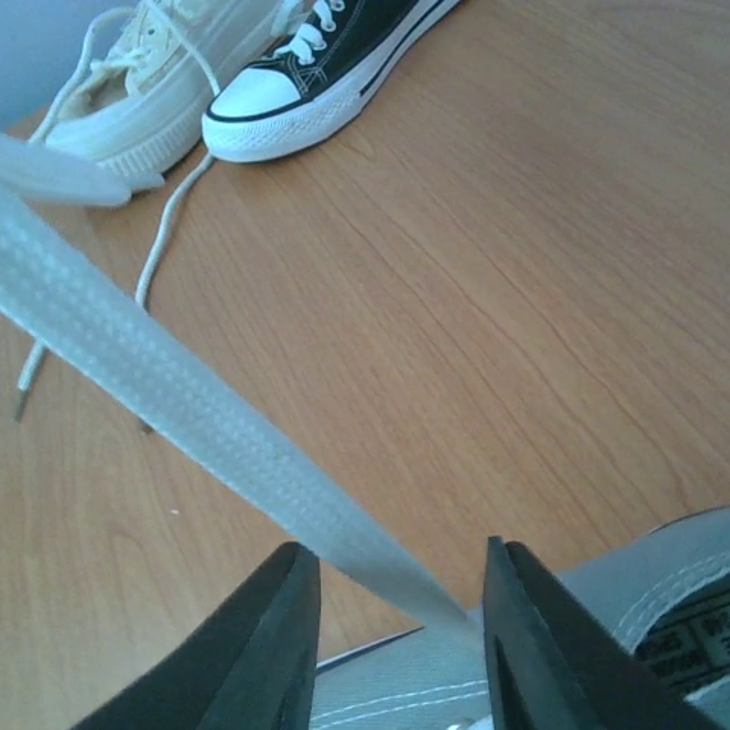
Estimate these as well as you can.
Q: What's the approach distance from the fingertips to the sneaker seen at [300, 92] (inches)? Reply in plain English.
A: The approach-axis offset between the TCP and the sneaker seen at [300, 92] is 12.1 in.
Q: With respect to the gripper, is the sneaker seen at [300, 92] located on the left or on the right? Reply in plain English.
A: The sneaker seen at [300, 92] is positioned to the gripper's left.
